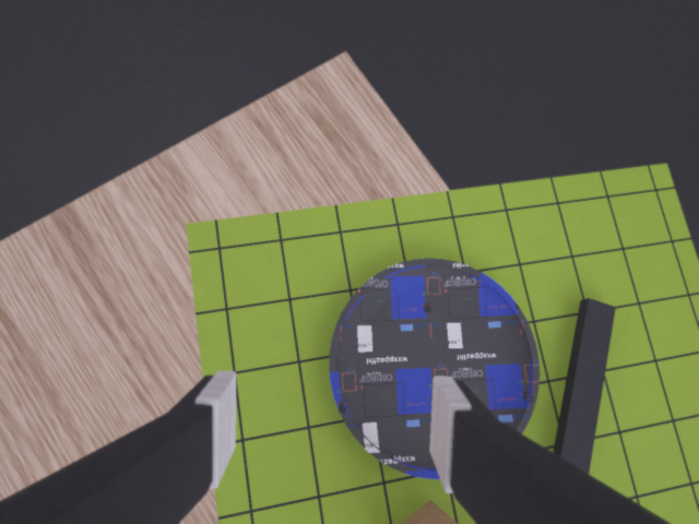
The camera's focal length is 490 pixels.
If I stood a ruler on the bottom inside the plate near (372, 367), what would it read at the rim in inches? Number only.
0.3

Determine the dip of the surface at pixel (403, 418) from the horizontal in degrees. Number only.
0

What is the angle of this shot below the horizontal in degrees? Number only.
76

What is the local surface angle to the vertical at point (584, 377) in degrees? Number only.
90

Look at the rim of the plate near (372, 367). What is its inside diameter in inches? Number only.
5.3

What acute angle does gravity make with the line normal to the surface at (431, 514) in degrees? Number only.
90

